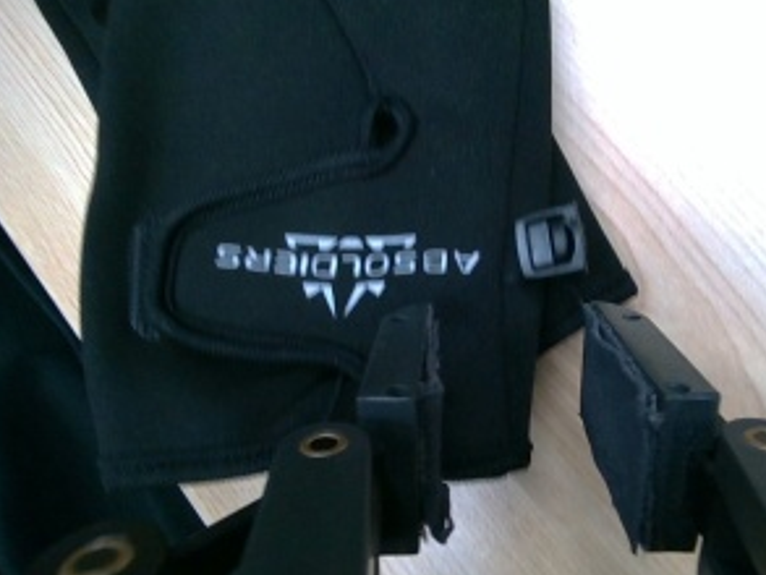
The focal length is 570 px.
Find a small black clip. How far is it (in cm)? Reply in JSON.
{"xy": [550, 228], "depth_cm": 10.6}
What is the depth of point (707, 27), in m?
0.131
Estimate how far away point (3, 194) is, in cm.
16.7
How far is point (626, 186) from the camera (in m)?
0.131
